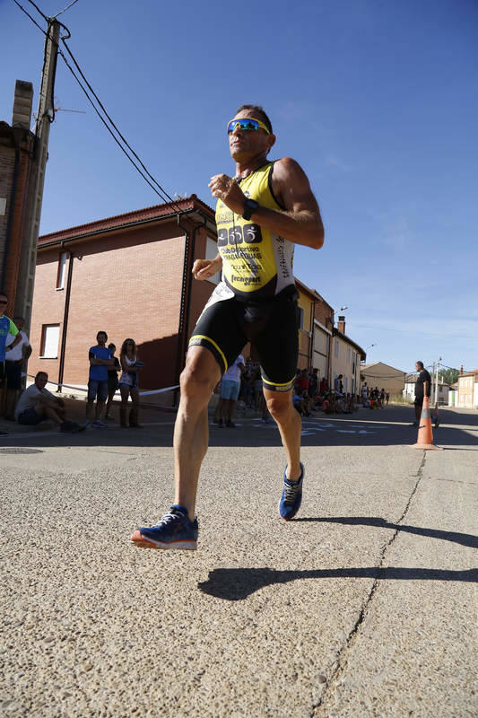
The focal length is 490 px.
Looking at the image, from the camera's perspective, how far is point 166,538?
185cm

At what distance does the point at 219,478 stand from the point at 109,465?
1096mm

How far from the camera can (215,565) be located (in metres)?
1.97

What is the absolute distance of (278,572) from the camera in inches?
75.4

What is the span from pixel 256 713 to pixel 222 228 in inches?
80.6

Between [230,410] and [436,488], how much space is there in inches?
251

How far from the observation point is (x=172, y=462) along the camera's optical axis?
4812 millimetres

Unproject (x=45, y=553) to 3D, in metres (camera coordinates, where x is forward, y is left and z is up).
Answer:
(2.00, 0.79, -0.79)

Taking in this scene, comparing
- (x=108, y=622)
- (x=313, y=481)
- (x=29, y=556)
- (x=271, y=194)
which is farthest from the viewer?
(x=313, y=481)

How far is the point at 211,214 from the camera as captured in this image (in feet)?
55.4

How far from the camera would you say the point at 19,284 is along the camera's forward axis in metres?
10.6

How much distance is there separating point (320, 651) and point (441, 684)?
1.01ft

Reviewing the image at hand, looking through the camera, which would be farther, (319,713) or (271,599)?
(271,599)

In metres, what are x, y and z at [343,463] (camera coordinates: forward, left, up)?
(5.24, -1.12, -1.12)

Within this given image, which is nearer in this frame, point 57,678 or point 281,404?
point 57,678

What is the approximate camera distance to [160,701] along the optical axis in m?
1.11

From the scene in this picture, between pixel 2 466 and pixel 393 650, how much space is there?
3.54 m

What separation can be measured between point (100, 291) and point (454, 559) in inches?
700

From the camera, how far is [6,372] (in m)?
7.75

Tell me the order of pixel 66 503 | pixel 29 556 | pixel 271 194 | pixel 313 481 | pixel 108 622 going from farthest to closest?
pixel 313 481 → pixel 66 503 → pixel 271 194 → pixel 29 556 → pixel 108 622

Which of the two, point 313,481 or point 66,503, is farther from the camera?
point 313,481

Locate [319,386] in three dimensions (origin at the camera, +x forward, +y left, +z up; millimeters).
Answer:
(22609, -3737, -1266)

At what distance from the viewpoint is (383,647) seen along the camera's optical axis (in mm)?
1382
